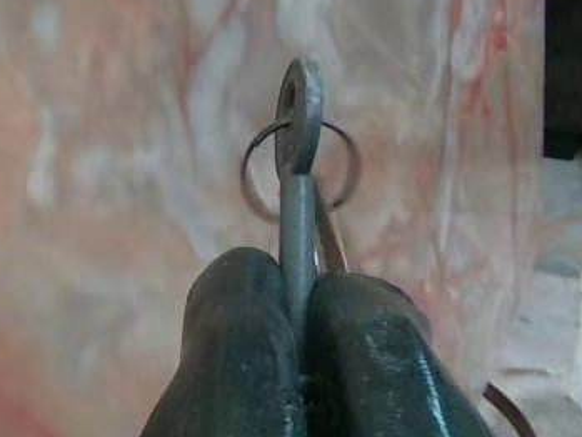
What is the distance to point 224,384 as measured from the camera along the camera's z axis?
0.208ft

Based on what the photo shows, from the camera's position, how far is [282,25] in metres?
0.310

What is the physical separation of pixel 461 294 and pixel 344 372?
1.916 feet

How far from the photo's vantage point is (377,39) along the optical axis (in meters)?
0.399

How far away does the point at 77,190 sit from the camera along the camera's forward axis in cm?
21.8

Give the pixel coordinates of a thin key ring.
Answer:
(244, 164)

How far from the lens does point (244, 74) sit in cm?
28.9

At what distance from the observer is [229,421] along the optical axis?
0.060m

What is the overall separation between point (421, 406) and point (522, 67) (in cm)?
71.8

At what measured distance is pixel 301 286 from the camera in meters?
0.091

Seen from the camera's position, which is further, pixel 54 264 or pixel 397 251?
pixel 397 251

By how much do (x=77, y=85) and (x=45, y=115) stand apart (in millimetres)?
16

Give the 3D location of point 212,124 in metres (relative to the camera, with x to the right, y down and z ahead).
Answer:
(-0.032, -0.038, 0.275)

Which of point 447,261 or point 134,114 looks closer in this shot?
point 134,114

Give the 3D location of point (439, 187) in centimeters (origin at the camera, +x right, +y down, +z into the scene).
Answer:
(11.4, -2.3, 53.6)

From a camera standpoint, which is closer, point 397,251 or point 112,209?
point 112,209

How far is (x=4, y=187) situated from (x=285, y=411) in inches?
6.22

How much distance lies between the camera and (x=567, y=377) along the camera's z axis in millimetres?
1070
